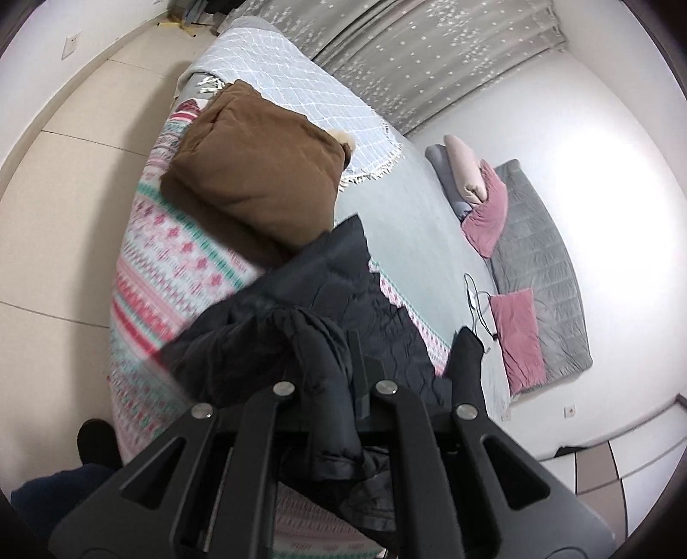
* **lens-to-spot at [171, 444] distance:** 0.048 meters
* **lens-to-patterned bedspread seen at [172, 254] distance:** 0.267 meters
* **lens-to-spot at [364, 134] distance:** 0.934 meters
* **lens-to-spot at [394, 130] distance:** 1.346 meters
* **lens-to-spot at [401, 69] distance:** 1.696 meters
